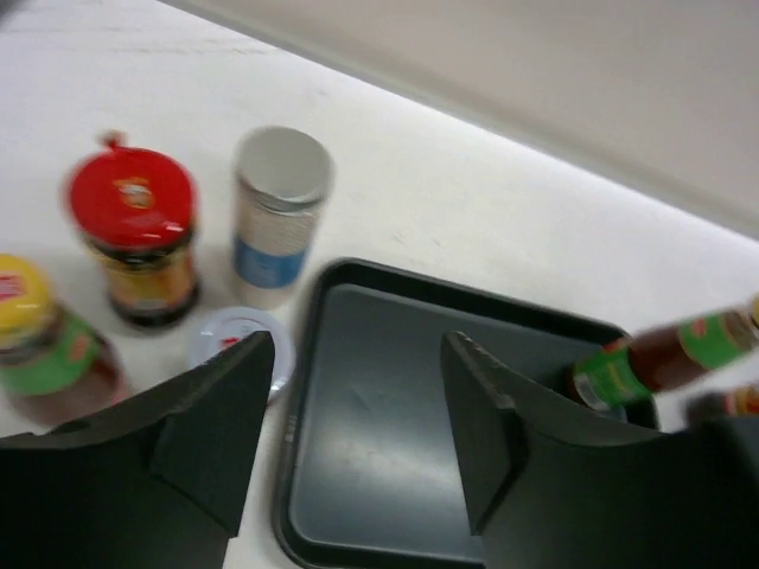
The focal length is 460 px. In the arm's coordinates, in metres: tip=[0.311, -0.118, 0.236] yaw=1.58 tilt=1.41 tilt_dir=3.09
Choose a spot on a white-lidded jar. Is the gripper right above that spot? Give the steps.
White-lidded jar: pixel (286, 168)
Spot straight below the gripper: (263, 460)
Gap right in the image ≈ -0.022 m, ignoring height (the point only appears right of the landing spot because of the viewpoint)
Gap up in the image ≈ 0.137 m
Image right, in the arm's axes = (cos(yaw), sin(yaw)) = (cos(1.58), sin(1.58)) = (-0.009, 1.000)
Image up, in the arm's axes = (-sin(yaw), cos(yaw)) = (-1.000, -0.009)
Move = gap right × image right + gap up × image up = -0.022 × (-0.009, 1.000) + 0.137 × (-1.000, -0.009) = (-0.137, -0.023) m
New position = tip + move = (0.311, -0.118) + (-0.137, -0.023) = (0.174, -0.141) m
Length of the move = √((-0.137)² + (-0.023)²) = 0.139 m
Lined up (within 0.02 m)? 0.139 ≥ 0.02, so no
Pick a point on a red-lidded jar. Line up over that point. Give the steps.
Red-lidded jar: pixel (131, 195)
Spot straight below the gripper: (263, 460)
Gap right in the image ≈ -0.101 m
Gap up in the image ≈ 0.109 m
Image right, in the arm's axes = (cos(yaw), sin(yaw)) = (cos(1.58), sin(1.58)) = (-0.009, 1.000)
Image up, in the arm's axes = (-sin(yaw), cos(yaw)) = (-1.000, -0.009)
Move = gap right × image right + gap up × image up = -0.101 × (-0.009, 1.000) + 0.109 × (-1.000, -0.009) = (-0.108, -0.102) m
New position = tip + move = (0.311, -0.118) + (-0.108, -0.102) = (0.203, -0.220) m
Length of the move = √((-0.108)² + (-0.102)²) = 0.149 m
Lined up before moving (within 0.02 m)? 0.149 ≥ 0.02, so no
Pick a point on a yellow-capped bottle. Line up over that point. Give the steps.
Yellow-capped bottle: pixel (62, 373)
Spot straight below the gripper: (263, 460)
Gap right in the image ≈ -0.104 m
Gap up in the image ≈ 0.007 m
Image right, in the arm's axes = (cos(yaw), sin(yaw)) = (cos(1.58), sin(1.58)) = (-0.009, 1.000)
Image up, in the arm's axes = (-sin(yaw), cos(yaw)) = (-1.000, -0.009)
Move = gap right × image right + gap up × image up = -0.104 × (-0.009, 1.000) + 0.007 × (-1.000, -0.009) = (-0.006, -0.104) m
New position = tip + move = (0.311, -0.118) + (-0.006, -0.104) = (0.305, -0.222) m
Length of the move = √((-0.006)² + (-0.104)²) = 0.104 m
Lined up before moving (within 0.02 m)? 0.104 ≥ 0.02, so no
